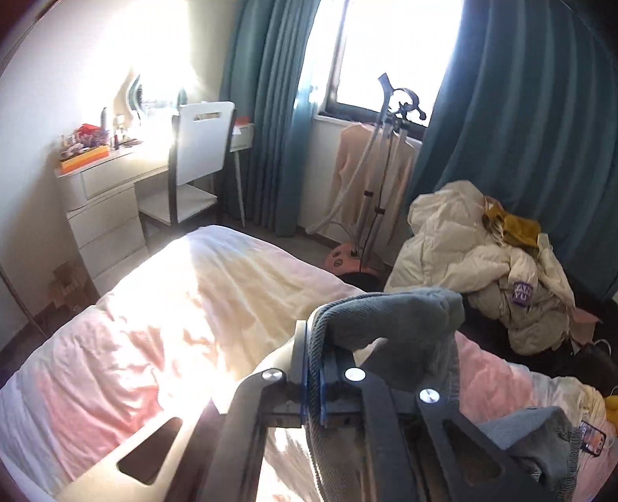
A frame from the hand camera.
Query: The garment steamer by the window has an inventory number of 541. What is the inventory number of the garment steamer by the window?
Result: 541
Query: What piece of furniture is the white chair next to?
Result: The white chair is next to a white desk with drawers.
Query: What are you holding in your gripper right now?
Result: You are holding a piece of grey-blue fabric that looks like a garment.
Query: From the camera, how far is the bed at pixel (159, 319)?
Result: approx. 11.9 inches
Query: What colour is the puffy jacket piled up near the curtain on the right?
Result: Cream or off-white
